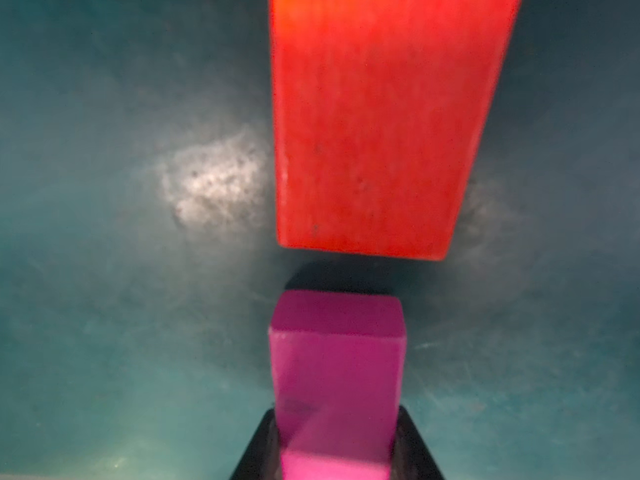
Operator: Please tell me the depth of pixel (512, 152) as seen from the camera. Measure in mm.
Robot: Seen from the camera, pixel (512, 152) lies at a depth of 64 mm.
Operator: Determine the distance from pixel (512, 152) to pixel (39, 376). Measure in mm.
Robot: The vector from pixel (512, 152) to pixel (39, 376) has a length of 149 mm.
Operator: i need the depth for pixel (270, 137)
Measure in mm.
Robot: The camera is separated from pixel (270, 137) by 66 mm.
